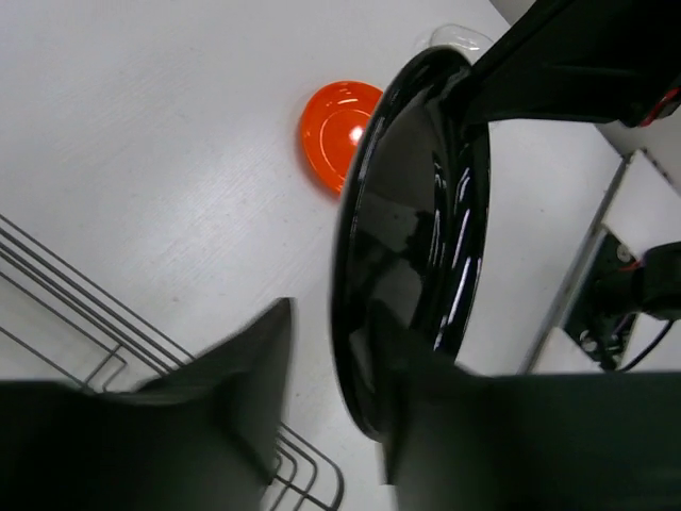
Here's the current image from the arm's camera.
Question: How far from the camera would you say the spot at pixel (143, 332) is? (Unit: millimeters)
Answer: I'd say 363 millimeters.

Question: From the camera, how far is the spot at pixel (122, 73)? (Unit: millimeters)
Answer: It's 398 millimeters away.

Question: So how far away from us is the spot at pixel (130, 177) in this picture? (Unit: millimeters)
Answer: Somewhere near 383 millimeters.

